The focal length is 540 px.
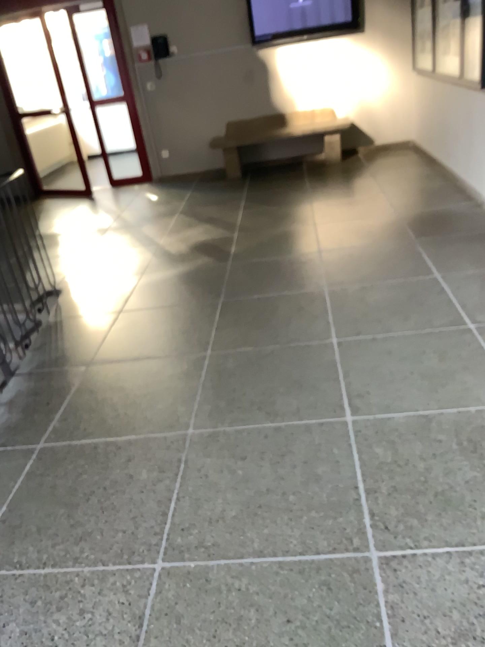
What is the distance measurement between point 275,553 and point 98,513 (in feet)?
2.30

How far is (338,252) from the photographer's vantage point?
3979 mm

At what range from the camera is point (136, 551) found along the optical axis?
6.03ft

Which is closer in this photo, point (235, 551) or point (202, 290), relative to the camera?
point (235, 551)

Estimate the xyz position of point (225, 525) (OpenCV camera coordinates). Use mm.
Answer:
(-64, 702, 1877)

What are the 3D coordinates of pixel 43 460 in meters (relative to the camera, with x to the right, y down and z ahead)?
(-0.87, 0.60, 2.36)

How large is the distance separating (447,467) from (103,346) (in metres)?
2.05

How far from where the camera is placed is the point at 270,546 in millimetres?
1771

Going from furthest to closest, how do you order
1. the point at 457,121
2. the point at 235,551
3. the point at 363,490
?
the point at 457,121
the point at 363,490
the point at 235,551

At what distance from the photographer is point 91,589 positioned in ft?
5.69

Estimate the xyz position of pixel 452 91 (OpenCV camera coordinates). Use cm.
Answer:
(183, -202, 478)

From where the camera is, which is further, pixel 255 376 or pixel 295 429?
pixel 255 376

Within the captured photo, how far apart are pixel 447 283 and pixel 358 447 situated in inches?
61.6

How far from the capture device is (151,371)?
2889 mm

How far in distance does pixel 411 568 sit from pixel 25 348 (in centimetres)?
257

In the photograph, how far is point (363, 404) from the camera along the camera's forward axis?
2355 mm

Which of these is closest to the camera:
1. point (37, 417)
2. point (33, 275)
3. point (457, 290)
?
point (37, 417)

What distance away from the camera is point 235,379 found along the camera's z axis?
2.69m

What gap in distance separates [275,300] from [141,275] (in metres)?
1.27

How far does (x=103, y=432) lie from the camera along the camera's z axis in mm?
2473

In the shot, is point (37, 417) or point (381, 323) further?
point (381, 323)

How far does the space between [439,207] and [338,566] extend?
11.6 ft

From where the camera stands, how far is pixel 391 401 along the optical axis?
7.68ft
